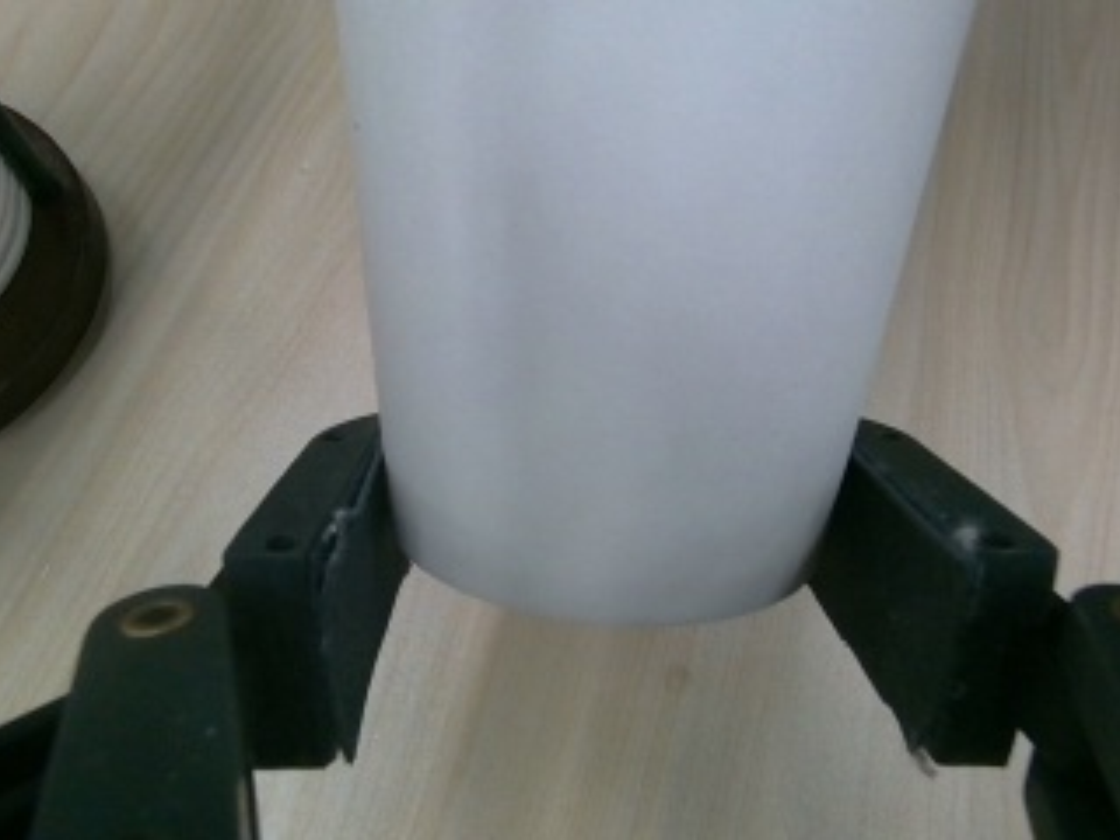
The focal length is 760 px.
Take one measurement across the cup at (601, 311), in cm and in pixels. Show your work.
True size ≈ 4.9 cm
Endpoints: (369, 311), (887, 311)
Size in pixels = 887 - 369 = 518 px
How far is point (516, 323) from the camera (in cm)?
6.4
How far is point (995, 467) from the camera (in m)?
0.188
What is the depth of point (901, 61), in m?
0.056
